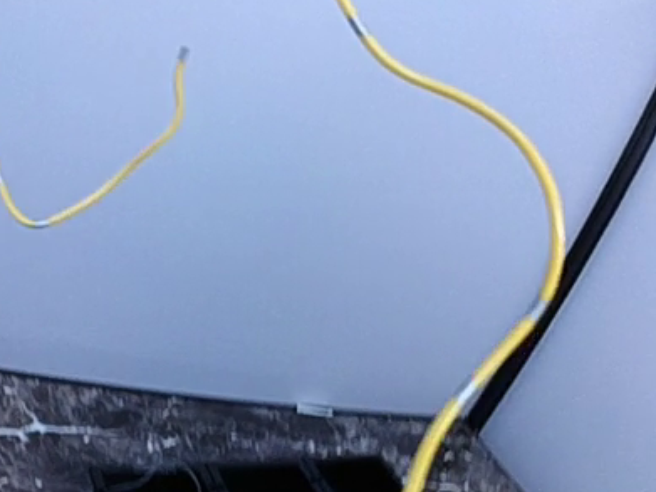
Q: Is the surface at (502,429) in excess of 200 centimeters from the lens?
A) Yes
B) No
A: B
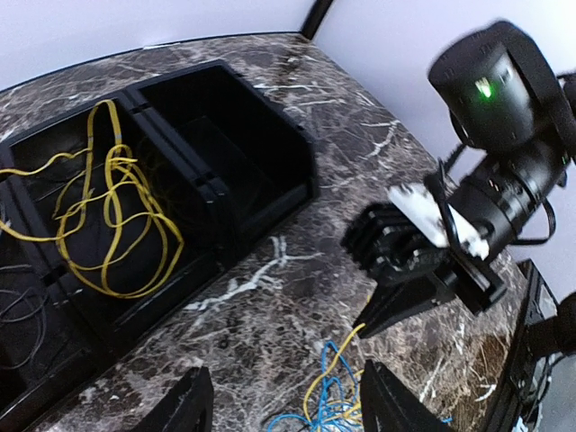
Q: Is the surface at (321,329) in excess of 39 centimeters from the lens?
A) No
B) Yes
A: A
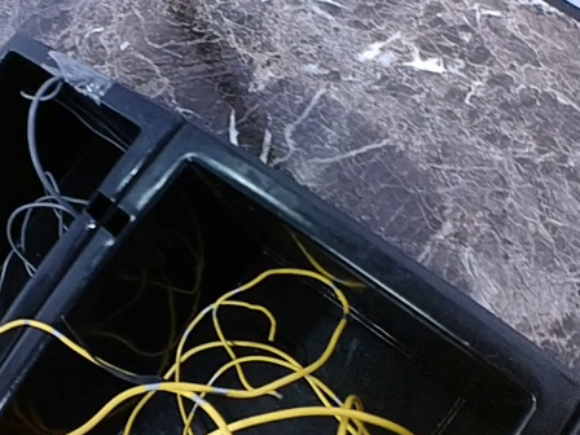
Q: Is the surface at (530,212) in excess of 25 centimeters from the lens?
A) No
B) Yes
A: A
